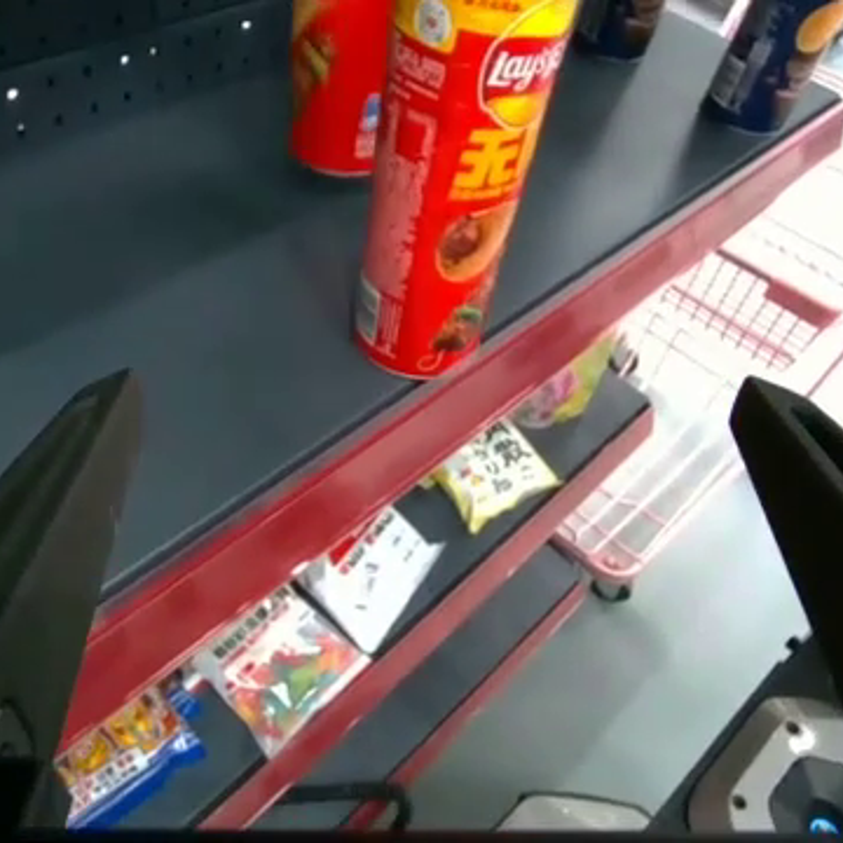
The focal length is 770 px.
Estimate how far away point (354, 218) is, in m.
0.464
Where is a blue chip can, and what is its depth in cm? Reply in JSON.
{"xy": [785, 36], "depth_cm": 54.8}
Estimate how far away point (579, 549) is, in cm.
128.6
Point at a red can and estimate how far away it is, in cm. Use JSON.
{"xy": [476, 48], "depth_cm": 27.4}
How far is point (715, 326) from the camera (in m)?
0.940
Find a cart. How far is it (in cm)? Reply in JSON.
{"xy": [769, 312], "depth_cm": 87.4}
